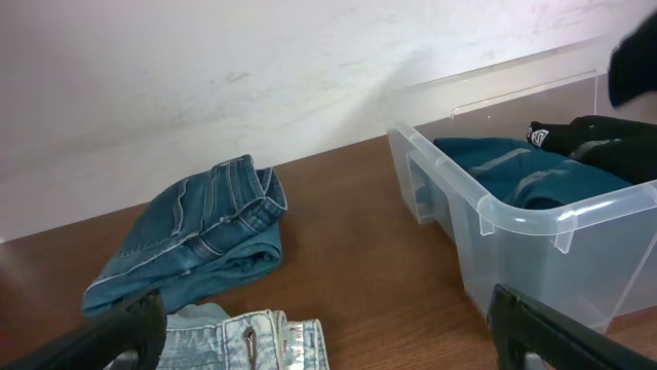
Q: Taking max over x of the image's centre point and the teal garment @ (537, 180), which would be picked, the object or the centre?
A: the object
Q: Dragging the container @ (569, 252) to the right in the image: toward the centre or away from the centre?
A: away from the centre
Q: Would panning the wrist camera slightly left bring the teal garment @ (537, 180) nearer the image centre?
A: no
